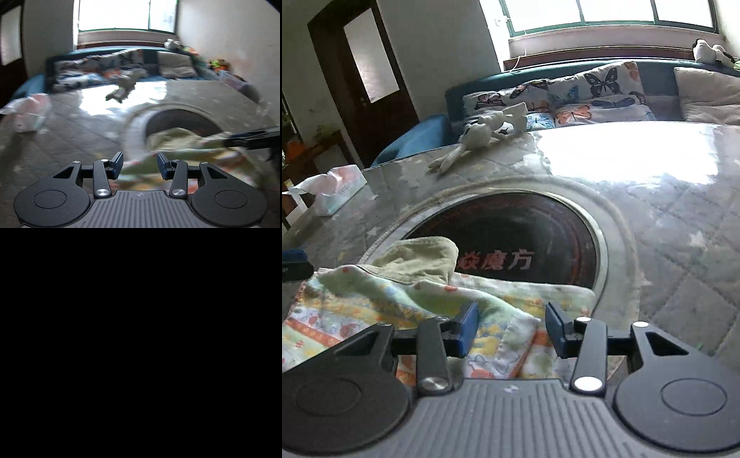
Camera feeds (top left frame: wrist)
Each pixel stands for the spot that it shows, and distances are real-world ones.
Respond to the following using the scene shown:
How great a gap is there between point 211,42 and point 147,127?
1.868 metres

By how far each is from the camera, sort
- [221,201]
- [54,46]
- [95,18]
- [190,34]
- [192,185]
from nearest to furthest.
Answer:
[221,201] → [192,185] → [54,46] → [95,18] → [190,34]

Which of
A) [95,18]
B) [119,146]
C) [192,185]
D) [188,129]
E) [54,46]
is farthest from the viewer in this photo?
[95,18]

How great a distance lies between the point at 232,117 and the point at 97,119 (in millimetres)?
397

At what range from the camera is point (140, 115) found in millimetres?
311

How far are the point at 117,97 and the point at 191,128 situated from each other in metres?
0.217

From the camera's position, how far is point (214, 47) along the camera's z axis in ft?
4.465

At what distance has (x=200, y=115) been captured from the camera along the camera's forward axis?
32.7 centimetres

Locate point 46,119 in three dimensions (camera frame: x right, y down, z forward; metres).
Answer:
(-0.247, -0.011, 0.273)

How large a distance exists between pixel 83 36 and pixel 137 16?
3.180ft

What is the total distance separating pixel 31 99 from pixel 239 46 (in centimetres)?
187.2

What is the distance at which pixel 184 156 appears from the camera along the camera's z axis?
0.633ft

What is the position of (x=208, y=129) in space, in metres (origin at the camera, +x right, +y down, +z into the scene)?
(0.164, 0.016, 0.285)

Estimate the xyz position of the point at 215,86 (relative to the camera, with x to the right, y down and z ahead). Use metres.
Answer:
(0.358, -0.176, 0.535)

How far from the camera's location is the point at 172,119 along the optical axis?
0.304 metres

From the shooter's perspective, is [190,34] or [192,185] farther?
[190,34]

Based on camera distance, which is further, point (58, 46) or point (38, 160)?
point (58, 46)

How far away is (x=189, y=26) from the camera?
1.620 meters

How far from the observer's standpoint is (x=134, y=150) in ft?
0.743

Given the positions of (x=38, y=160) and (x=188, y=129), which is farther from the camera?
(x=188, y=129)

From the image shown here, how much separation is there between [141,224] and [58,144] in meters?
0.245

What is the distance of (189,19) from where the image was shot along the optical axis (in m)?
1.553

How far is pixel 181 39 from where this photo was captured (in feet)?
6.207
